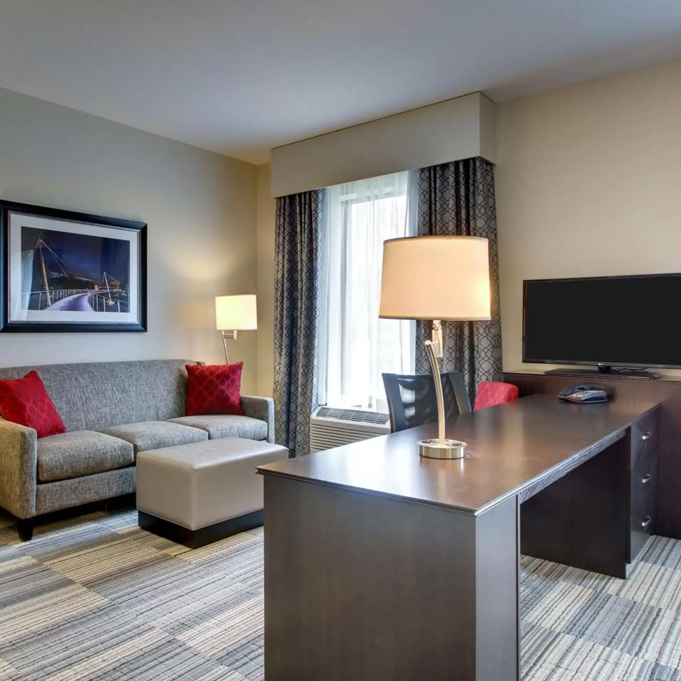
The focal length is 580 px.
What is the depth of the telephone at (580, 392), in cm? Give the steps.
Edge pixels: (557, 394), (610, 394)
True size parallel to the image plane: about 28.3 cm
Apparent size = 610 - 557 = 53 px
Depth = focal length * true size / apparent size = 580 * 28.3 / 53 = 309.7 cm
